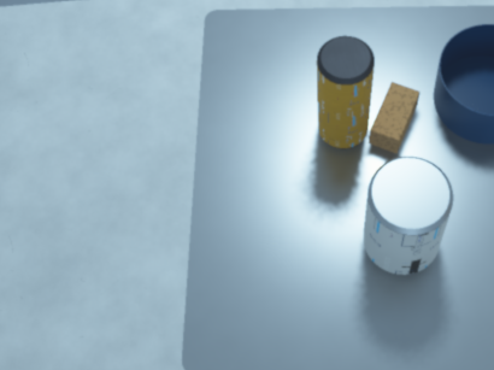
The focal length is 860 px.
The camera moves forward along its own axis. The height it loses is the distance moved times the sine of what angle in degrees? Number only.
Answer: 65
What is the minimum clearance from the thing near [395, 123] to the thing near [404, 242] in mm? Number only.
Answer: 55
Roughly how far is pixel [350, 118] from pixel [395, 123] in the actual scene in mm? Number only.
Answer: 61
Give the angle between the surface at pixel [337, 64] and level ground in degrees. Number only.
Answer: 0
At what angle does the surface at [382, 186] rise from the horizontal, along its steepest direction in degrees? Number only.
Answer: 0
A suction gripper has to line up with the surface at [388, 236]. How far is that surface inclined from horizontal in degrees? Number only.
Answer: 90
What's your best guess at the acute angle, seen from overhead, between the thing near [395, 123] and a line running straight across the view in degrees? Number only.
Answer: 65
